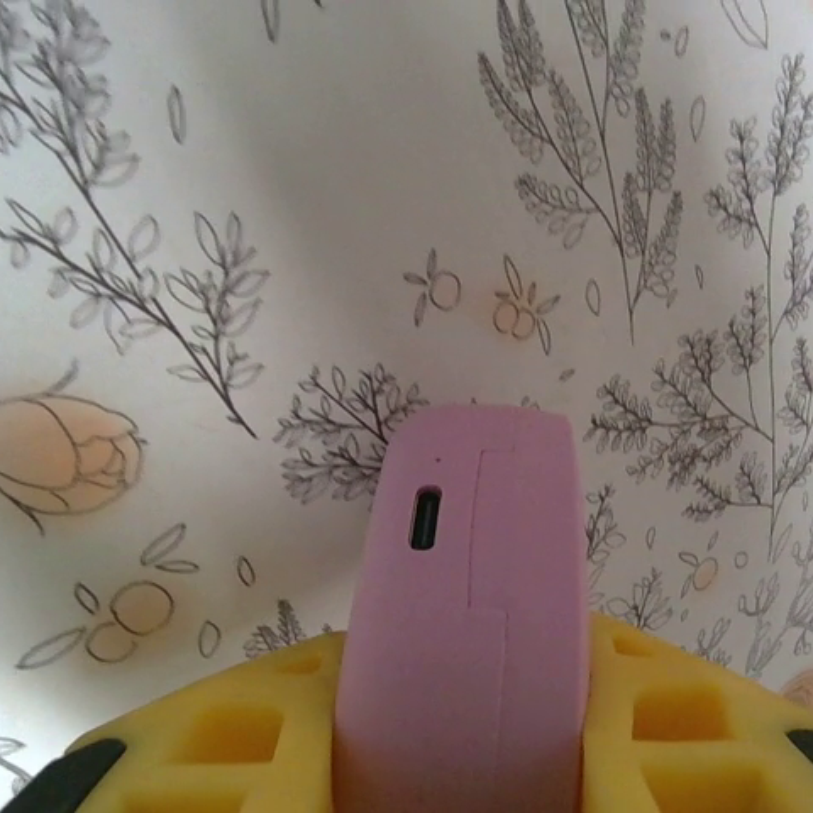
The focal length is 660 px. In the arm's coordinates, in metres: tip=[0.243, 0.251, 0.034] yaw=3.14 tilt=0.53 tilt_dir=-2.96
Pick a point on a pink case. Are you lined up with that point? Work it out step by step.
Pink case: pixel (461, 698)
Going straight down, the gripper lands at: (376, 573)
Gap right in the picture ≈ -0.012 m (as if seen from straight overhead; perspective puts the point's pixel right of the landing spot)
Gap up in the picture ≈ 0.016 m (as if seen from straight overhead; perspective puts the point's pixel below the landing spot)
Picture right, in the arm's axes = (cos(yaw), sin(yaw)) = (cos(3.14), sin(3.14)) = (-1.000, 0.002)
Picture up, in the arm's axes = (-sin(yaw), cos(yaw)) = (-0.002, -1.000)
Move = gap right · picture right + gap up · picture up = -0.012 · (-1.000, 0.002) + 0.016 · (-0.002, -1.000) = (0.012, -0.016) m
New position = tip + move = (0.243, 0.251) + (0.012, -0.016) = (0.255, 0.235) m
Distance to move = √(0.012² + (-0.016)²) = 0.02000 m
Lined up (within 0.02 m)? 0.02000 ≥ 0.02, so no
